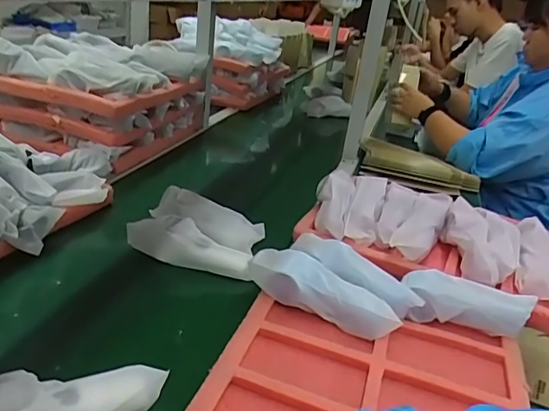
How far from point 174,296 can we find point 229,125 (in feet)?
3.14

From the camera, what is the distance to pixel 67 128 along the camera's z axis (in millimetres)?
1011

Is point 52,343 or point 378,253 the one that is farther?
point 378,253

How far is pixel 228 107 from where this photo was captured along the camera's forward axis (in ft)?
5.51

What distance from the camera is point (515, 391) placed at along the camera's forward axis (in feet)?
1.86

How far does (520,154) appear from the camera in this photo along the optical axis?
127.8cm

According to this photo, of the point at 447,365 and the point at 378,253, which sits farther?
the point at 378,253

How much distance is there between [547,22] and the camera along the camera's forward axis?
1.37 m

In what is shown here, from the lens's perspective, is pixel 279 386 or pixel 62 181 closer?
pixel 279 386

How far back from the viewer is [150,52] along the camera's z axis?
1.21 m

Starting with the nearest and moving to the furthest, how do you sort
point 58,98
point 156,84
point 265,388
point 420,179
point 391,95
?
point 265,388, point 58,98, point 156,84, point 420,179, point 391,95

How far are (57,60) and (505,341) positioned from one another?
1.01m

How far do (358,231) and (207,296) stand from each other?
10.79 inches

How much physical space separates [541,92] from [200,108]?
3.027 feet

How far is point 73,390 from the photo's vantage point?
18.18 inches

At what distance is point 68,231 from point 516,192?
1.17 metres

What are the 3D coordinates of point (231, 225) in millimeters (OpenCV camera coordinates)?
(-74, 35, 825)

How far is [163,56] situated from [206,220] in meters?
0.58

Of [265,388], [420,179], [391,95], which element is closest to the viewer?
[265,388]

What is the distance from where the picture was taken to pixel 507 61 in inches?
97.48

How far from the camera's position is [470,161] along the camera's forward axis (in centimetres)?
131.6

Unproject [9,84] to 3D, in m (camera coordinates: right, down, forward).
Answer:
(-0.547, -0.251, 0.985)

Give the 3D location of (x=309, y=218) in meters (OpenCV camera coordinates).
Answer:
(0.062, 0.024, 0.888)
